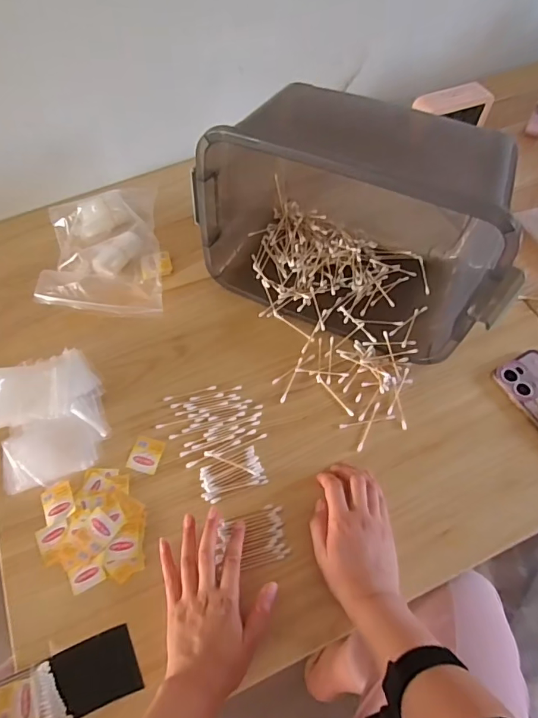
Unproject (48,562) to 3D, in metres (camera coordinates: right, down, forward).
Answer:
(-0.254, 0.233, 0.510)

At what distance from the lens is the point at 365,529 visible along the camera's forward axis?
1.615 ft

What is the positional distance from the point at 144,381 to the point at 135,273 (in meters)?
0.179

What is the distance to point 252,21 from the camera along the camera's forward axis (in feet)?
2.338

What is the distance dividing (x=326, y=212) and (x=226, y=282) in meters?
0.210

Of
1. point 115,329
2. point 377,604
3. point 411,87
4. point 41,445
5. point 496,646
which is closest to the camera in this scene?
point 377,604

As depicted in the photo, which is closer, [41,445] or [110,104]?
[41,445]

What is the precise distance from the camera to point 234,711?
0.857m

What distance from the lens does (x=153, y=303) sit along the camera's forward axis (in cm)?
66.2

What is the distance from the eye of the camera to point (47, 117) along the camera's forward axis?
67.6cm

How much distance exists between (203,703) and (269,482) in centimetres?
22.3

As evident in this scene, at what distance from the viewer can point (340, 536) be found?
48.8cm

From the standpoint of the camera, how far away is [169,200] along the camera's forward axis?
0.760 meters

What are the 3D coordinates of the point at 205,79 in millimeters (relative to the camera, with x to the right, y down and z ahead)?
(-105, -462, 737)

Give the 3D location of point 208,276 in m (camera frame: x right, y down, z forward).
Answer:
(-0.094, -0.125, 0.686)

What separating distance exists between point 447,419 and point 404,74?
0.694 meters

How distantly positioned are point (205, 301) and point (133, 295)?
0.108m

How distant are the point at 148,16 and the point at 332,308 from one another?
50.2 centimetres

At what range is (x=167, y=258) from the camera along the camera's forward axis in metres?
0.703

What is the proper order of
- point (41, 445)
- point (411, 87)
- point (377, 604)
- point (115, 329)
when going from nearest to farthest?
point (377, 604)
point (41, 445)
point (115, 329)
point (411, 87)

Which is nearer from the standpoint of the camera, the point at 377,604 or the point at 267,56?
the point at 377,604

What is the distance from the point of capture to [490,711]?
0.329 metres

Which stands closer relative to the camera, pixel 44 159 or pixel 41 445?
pixel 41 445
